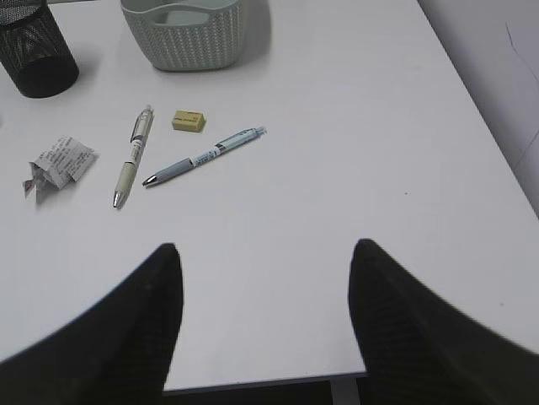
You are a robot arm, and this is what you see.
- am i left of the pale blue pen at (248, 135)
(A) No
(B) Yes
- (A)
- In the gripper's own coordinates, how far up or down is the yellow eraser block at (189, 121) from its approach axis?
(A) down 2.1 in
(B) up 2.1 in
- (A)
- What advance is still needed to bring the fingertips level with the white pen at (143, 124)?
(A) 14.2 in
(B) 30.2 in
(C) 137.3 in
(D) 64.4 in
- (A)
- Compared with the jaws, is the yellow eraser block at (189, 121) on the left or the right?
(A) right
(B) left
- (B)
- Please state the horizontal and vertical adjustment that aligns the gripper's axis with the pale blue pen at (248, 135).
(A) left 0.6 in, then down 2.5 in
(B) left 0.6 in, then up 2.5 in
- (A)
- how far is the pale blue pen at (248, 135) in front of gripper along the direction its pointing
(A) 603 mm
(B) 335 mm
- (B)
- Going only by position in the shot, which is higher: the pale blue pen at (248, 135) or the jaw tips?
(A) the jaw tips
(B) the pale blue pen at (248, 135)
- (B)
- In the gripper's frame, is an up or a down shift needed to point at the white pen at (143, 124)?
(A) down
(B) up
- (A)
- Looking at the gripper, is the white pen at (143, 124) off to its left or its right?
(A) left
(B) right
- (A)
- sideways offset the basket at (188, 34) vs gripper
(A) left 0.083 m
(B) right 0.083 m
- (A)
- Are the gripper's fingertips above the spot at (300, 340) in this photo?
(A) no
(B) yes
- (B)
